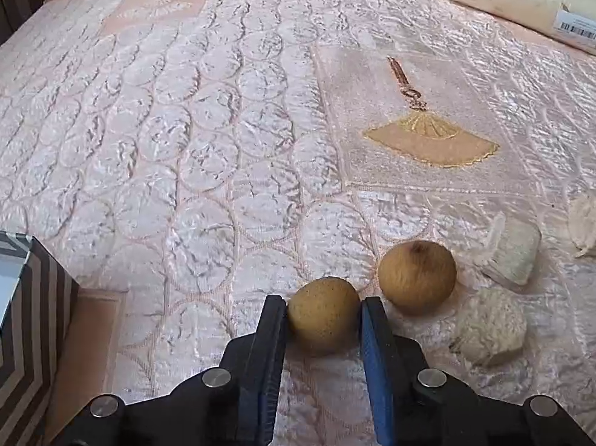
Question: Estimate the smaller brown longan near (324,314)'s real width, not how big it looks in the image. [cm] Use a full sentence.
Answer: The width of the smaller brown longan near (324,314) is 2.2 centimetres.

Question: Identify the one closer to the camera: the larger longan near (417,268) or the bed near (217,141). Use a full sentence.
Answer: Looking at the larger longan near (417,268) and the bed near (217,141), the camera sits closer to the larger longan.

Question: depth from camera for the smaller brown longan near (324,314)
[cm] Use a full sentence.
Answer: In this image, the depth of the smaller brown longan near (324,314) is roughly 11.2 centimetres.

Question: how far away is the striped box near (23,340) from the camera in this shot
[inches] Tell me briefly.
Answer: The depth of the striped box near (23,340) is 3.5 inches.

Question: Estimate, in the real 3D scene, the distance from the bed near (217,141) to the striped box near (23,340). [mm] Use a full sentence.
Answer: distance from the bed near (217,141) to the striped box near (23,340) is roughly 130 millimetres

